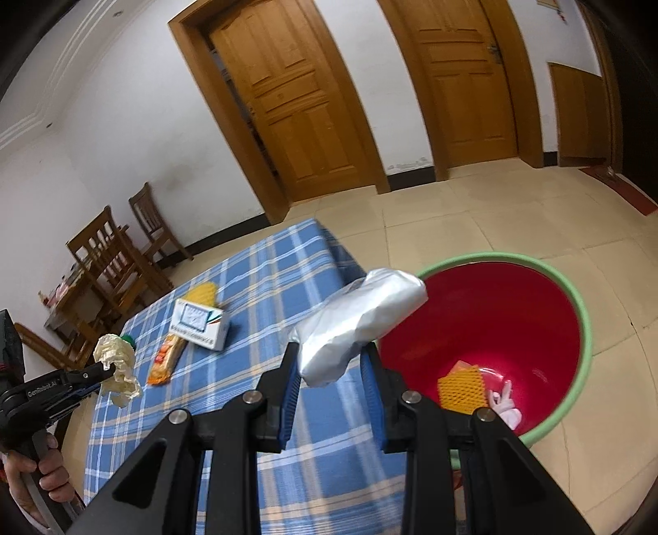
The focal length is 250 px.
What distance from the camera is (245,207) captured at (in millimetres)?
1936

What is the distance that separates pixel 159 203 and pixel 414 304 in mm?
2559

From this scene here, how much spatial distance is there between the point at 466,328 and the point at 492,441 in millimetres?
350

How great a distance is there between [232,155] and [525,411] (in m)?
2.07

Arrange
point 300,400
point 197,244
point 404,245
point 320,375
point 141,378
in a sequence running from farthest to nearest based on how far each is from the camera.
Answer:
point 197,244 > point 404,245 > point 141,378 > point 300,400 > point 320,375

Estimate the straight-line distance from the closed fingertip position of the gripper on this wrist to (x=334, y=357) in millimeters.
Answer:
25

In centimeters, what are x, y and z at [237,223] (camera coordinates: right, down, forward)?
(-80.7, -54.6, 204.8)

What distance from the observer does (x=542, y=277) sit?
217 mm

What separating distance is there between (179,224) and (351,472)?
2.52m

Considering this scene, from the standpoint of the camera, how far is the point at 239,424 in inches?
2.45

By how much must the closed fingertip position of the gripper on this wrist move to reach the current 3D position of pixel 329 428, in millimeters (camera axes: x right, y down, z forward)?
(-2, 77, 49)

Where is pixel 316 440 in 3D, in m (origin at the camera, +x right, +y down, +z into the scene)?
(-0.011, 0.123, 0.174)

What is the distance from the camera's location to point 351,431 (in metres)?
0.17

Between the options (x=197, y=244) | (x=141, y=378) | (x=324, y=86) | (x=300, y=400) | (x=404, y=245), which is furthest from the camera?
(x=197, y=244)

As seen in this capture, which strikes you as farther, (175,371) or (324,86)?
(324,86)

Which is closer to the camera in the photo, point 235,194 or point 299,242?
point 299,242

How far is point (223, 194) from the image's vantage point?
6.058 ft

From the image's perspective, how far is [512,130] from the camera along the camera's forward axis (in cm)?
136.5

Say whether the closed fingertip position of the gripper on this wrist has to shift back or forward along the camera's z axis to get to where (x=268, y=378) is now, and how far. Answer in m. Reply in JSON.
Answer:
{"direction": "back", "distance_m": 0.041}

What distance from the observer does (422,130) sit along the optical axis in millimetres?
1360

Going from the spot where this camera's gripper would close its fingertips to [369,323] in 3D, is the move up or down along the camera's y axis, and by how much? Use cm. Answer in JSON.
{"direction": "up", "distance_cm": 2.0}

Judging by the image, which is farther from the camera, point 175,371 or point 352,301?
point 175,371

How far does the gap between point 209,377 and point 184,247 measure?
8.029ft

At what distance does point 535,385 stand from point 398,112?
163.4cm

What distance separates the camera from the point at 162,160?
1611 millimetres

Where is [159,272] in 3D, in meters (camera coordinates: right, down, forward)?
(-1.436, -0.117, 1.782)

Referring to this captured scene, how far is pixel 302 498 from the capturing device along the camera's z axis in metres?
0.14
